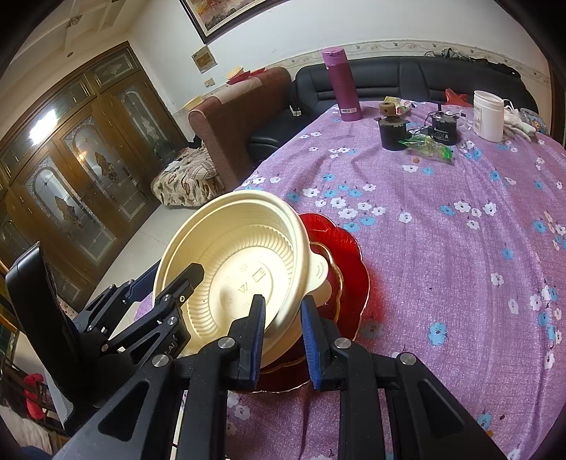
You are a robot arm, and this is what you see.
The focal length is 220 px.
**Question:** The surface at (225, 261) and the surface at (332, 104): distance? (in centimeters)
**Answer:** 153.6 cm

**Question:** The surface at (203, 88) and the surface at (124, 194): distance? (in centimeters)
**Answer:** 174.6 cm

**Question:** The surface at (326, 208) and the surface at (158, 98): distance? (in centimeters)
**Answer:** 343.8 cm

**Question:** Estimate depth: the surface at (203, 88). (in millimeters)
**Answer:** Approximately 2044 mm.

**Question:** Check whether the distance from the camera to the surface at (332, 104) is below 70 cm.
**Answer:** no

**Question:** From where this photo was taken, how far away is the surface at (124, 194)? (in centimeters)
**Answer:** About 239.5 cm from the camera.

